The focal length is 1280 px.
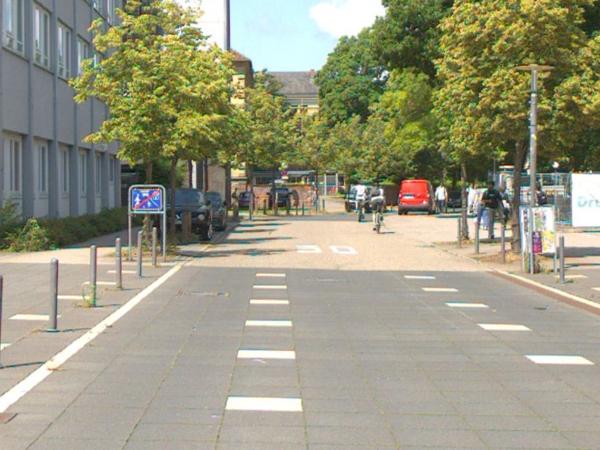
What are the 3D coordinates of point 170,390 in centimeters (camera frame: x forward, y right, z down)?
(1018, -103, 126)

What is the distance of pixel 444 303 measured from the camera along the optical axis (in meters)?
18.7

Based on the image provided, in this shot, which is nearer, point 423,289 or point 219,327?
point 219,327

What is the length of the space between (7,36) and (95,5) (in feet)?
63.7

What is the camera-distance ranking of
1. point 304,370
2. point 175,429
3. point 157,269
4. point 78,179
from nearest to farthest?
point 175,429
point 304,370
point 157,269
point 78,179

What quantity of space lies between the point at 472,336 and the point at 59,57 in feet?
114

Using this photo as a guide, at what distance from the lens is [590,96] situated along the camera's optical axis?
2856 centimetres

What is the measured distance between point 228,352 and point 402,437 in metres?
4.56

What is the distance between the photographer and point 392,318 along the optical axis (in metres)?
16.2

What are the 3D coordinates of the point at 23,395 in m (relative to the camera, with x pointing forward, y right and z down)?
(9.69, -2.11, 1.24)

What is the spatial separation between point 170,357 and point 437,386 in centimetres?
276

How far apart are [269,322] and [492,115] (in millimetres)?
15427

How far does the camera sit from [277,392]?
399 inches

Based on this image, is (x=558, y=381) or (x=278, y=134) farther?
(x=278, y=134)

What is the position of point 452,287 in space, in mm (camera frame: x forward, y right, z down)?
(22043, 2581, 1004)

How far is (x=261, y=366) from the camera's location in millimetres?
11626

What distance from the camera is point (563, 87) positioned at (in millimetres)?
28527

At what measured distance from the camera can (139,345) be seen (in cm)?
1308

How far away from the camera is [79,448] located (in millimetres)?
7807

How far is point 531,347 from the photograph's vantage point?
44.2 feet

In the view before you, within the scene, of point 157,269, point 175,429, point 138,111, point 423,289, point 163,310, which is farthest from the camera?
point 138,111

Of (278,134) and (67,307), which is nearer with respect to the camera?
(67,307)

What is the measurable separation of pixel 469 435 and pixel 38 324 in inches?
301
